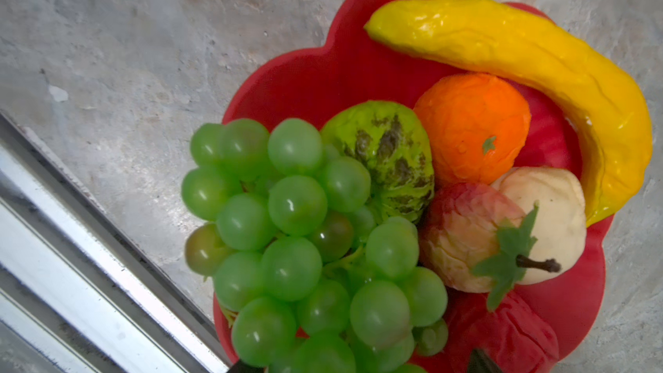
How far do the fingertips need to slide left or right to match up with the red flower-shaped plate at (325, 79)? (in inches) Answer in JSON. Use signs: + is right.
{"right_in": -0.9}

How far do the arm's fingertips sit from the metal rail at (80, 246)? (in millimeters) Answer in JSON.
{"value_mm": 169}

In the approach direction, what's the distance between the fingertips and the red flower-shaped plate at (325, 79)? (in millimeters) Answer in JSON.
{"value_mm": 86}

